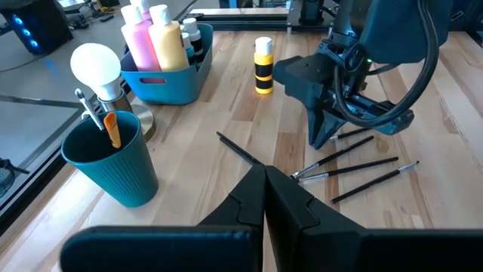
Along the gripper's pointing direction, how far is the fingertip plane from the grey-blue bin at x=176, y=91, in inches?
13.3 in
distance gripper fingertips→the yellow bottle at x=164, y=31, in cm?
34.9 cm
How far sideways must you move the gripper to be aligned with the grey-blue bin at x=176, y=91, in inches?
left 5.1 in
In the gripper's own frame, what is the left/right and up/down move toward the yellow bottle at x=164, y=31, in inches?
left 5.2 in, up 3.2 in
